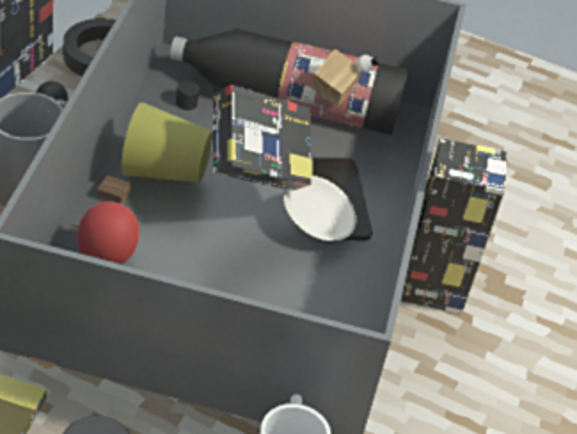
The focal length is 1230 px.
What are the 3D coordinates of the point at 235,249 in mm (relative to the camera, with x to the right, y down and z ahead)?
(-63, 39, 1455)

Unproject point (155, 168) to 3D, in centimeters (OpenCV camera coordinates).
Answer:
(-16.0, -5.9, 147.4)

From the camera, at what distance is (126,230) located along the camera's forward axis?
1.365 metres

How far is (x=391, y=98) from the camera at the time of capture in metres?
1.589

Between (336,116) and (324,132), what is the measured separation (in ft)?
0.102

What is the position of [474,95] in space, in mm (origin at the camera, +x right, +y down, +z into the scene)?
(261, -170, 1745)

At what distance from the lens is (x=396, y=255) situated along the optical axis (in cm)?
148.5

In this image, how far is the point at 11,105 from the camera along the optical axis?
1438 millimetres

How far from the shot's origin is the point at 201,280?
1412mm

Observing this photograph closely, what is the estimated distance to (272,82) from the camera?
63.13 inches

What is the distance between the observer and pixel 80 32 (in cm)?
169.0

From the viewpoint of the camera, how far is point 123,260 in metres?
1.379

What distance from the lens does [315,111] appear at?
161.9cm
